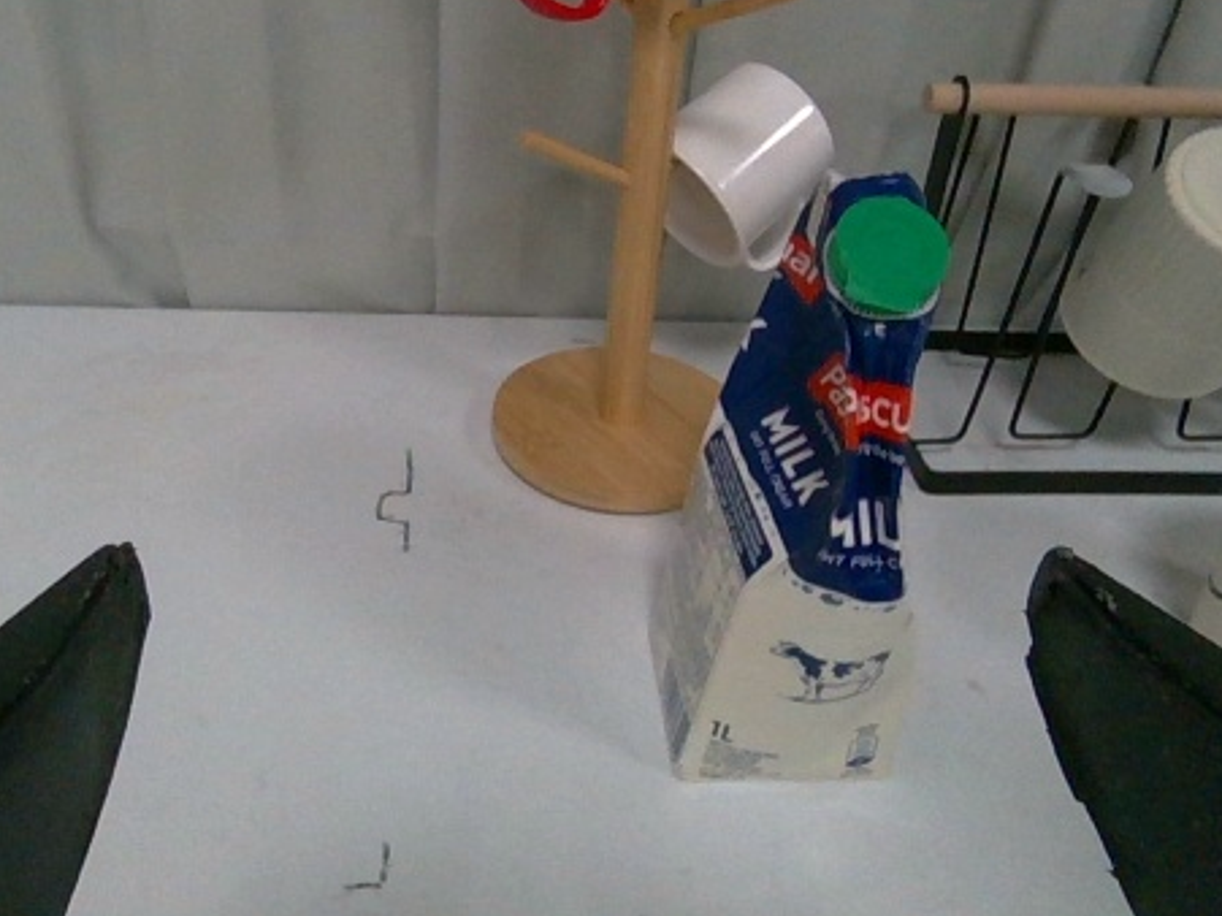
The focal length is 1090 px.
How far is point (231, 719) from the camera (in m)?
0.396
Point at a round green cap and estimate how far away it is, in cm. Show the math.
Location: (887, 258)
Edges: (829, 241), (945, 270)
Span in the image = √((945 − 829)² + (270 − 241)²) = 120 px
Actual span ≈ 3.0 cm
Depth = focal length × actual span ÷ span in the image = 1090 × 3.0 ÷ 120 = 27.2 cm
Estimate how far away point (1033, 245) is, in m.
0.549
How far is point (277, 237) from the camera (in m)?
0.600
